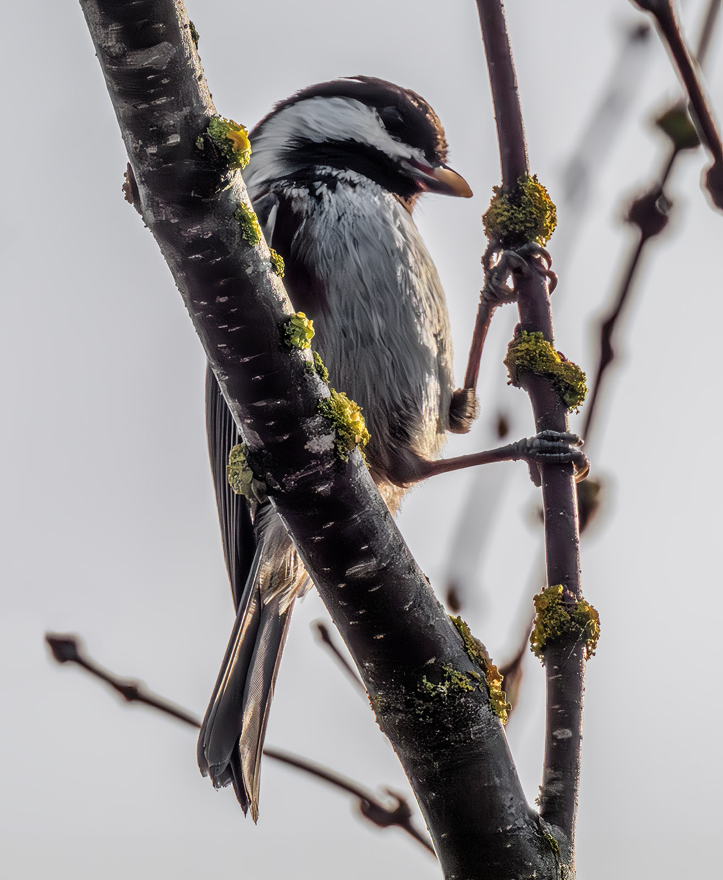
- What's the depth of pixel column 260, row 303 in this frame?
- Seen from the camera, pixel column 260, row 303 lies at a depth of 0.138 meters.
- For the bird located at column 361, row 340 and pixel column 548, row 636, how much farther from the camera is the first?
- Along the optical axis, the bird located at column 361, row 340 is offset behind pixel column 548, row 636 by 0.040 meters.
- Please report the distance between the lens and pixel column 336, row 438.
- The distance between the lens and pixel column 336, row 438 is 0.143 meters.
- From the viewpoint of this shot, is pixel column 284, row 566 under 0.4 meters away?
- yes
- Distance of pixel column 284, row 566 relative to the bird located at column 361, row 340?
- From the bird located at column 361, row 340 to pixel column 284, row 566 it is 0.040 meters.
